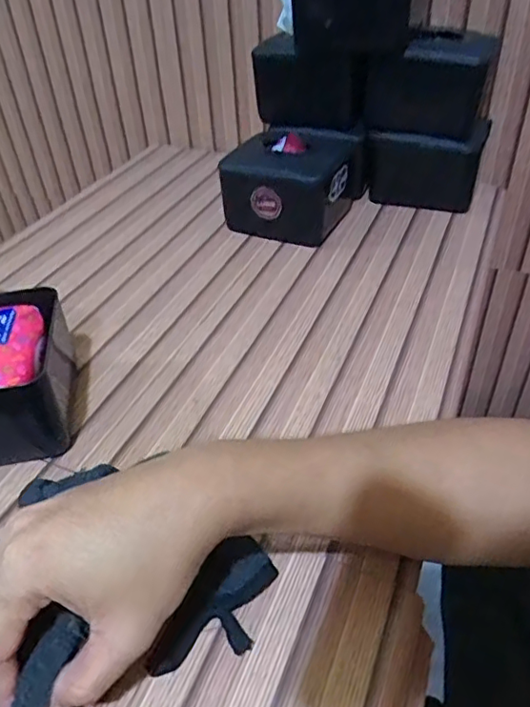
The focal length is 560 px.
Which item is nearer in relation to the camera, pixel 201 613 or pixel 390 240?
pixel 201 613

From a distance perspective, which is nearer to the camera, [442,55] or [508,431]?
[508,431]

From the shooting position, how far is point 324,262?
1.985 ft

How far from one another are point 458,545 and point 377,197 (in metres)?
0.50

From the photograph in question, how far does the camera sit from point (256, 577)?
12.84 inches

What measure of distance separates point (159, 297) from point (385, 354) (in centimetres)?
23.7

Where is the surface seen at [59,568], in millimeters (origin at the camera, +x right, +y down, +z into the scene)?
(-88, 92, 240)

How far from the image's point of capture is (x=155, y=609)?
25.2cm

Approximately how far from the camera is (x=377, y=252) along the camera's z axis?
2.033 feet

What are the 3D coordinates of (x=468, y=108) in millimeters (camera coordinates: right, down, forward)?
(246, -297, 681)

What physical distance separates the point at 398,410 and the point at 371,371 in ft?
0.17

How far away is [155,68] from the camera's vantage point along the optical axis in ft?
2.79

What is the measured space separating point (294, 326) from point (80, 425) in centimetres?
20.6

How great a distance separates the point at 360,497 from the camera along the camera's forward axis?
29.6 cm

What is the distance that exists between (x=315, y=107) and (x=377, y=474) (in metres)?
0.53

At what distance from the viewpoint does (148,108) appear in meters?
0.89

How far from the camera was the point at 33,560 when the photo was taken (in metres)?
0.24

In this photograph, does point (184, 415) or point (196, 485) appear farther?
point (184, 415)

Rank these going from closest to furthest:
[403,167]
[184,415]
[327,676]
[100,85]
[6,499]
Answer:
[327,676] < [6,499] < [184,415] < [403,167] < [100,85]

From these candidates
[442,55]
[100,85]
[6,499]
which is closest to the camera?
[6,499]

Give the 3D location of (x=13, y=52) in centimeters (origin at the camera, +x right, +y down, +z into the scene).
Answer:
(-41.9, -50.2, 94.0)

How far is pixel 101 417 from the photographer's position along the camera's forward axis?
448 millimetres

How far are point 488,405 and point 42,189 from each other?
3.009ft
